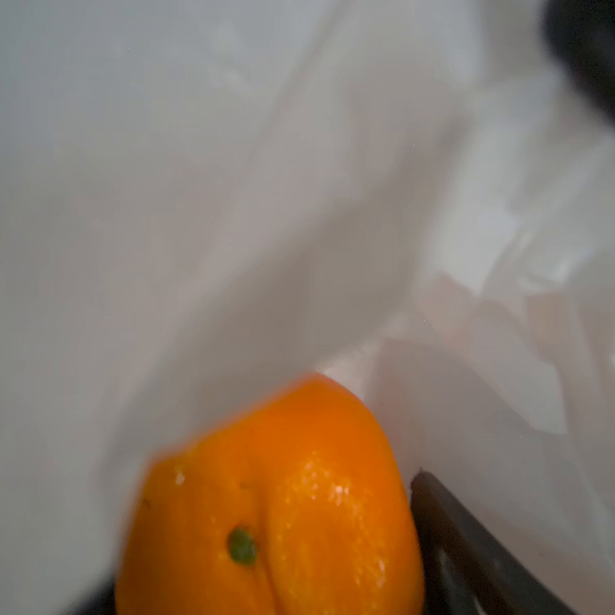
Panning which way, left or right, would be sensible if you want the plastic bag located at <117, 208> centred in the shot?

left

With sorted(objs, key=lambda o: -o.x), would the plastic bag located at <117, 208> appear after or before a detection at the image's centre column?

after

